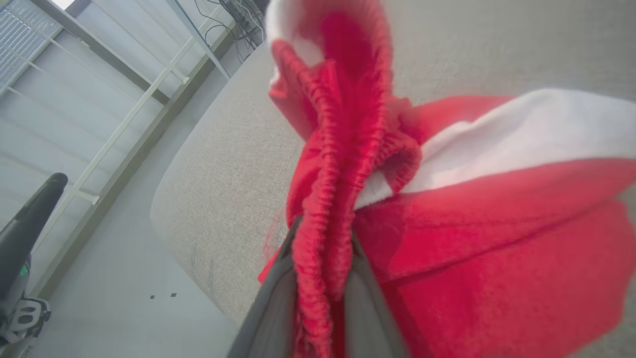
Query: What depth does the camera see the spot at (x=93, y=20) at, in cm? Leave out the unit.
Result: 134.5
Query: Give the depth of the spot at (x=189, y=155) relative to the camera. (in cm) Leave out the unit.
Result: 43.0
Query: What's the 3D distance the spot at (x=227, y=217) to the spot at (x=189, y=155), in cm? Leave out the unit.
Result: 22.6
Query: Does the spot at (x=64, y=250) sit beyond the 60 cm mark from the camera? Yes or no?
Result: yes
